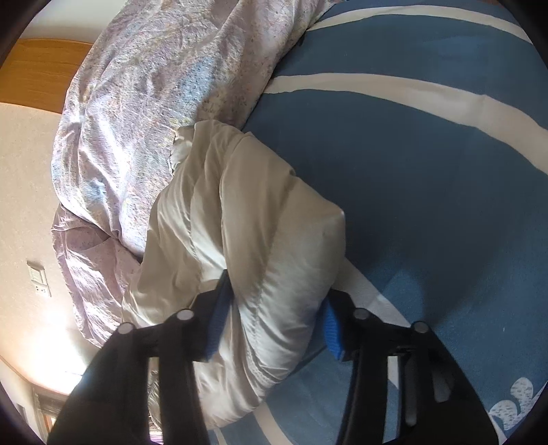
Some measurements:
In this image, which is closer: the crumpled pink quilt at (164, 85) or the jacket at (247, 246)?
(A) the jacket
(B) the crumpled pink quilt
A
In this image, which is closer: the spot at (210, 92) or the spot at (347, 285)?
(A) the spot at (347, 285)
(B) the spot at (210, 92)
A
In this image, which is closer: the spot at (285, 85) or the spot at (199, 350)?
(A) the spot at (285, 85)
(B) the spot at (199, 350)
B
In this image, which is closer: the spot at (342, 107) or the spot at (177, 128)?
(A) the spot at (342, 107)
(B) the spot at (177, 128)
A
